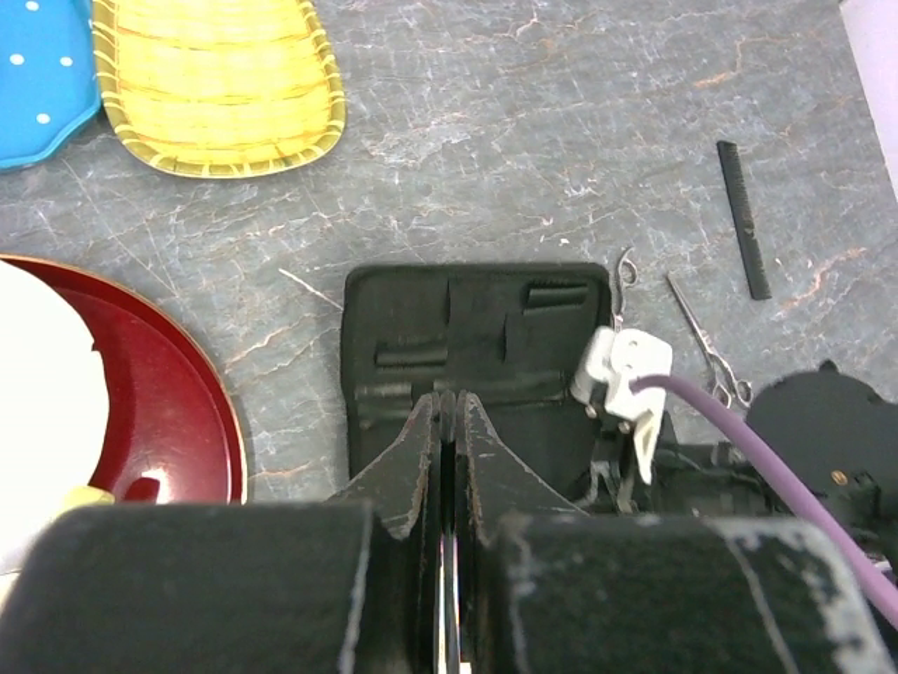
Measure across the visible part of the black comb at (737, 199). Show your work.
Actual size ≈ 18.3 cm
Edge pixels: (724, 141), (762, 300)
Apparent size = √((762 - 724)² + (300 - 141)²) = 163 px
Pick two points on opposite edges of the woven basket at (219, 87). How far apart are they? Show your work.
Actual size ≈ 16.7 cm
Edge pixels: (101, 89), (341, 89)
Apparent size = 341 - 101 = 240 px
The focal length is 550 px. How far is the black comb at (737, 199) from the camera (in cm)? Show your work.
Depth = focal length · actual size / apparent size = 550 · 18.3 / 163 = 61.7 cm
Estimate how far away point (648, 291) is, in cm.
53.4
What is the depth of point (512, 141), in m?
0.519
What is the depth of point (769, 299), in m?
0.584
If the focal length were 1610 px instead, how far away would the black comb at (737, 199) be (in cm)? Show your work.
Depth = focal length · actual size / apparent size = 1610 · 18.3 / 163 = 180.8 cm
